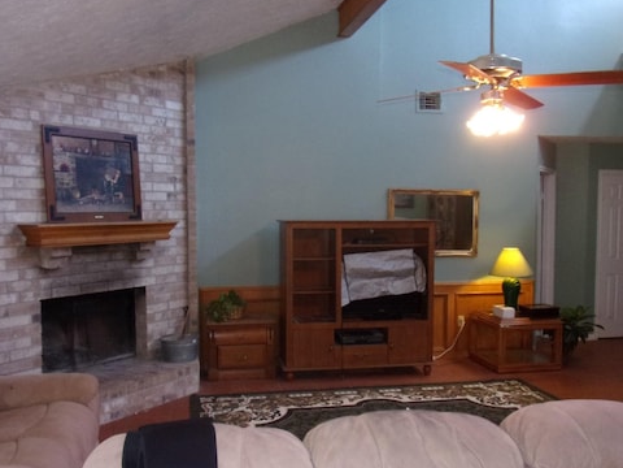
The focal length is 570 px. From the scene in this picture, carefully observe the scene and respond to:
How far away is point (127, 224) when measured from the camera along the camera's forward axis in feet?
13.3

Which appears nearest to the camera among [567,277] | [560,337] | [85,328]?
[85,328]

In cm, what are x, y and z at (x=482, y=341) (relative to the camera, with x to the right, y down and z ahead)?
(166, 104, 557)

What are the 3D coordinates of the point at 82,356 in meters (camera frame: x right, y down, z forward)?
(-1.74, 0.93, 4.35)

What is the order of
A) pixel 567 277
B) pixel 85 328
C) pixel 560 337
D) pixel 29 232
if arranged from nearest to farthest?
pixel 29 232 → pixel 85 328 → pixel 560 337 → pixel 567 277

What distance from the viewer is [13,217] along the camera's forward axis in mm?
3683

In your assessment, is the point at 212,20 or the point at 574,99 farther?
the point at 574,99

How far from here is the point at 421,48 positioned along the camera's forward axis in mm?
5427

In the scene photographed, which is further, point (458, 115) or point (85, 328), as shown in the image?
point (458, 115)

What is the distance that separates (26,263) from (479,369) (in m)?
3.84

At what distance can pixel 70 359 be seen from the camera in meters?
4.27

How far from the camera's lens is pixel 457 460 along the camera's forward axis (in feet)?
4.15

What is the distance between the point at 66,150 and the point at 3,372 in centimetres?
153

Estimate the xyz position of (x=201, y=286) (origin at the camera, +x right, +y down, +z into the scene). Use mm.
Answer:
(-974, 467, 5081)

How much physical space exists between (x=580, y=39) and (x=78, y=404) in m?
5.52

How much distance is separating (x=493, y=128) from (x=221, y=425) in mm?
2213

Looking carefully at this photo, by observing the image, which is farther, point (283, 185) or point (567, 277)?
point (567, 277)

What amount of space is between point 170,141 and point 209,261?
3.62 feet

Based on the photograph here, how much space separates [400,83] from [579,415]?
4.44 m

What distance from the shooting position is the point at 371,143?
17.7 feet

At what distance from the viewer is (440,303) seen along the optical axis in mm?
5567

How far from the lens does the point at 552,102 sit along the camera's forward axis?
571cm

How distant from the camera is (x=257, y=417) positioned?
3952mm
